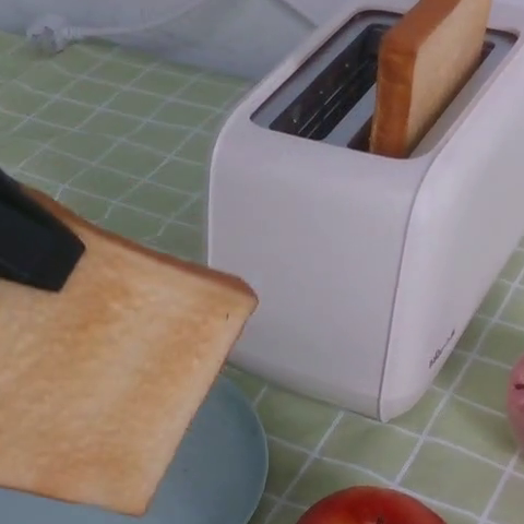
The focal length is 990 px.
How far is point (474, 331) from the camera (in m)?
0.615
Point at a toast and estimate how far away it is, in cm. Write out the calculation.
Position in the image: (66, 393)
Opposite edges: (18, 490), (142, 245)
Apparent span = √((142 - 18)² + (490 - 245)²) = 275 px
Real span ≈ 10.9 cm
Depth = focal length · real span / apparent span = 990 · 10.9 / 275 = 39.2 cm
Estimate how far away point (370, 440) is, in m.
0.559
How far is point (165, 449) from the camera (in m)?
0.406
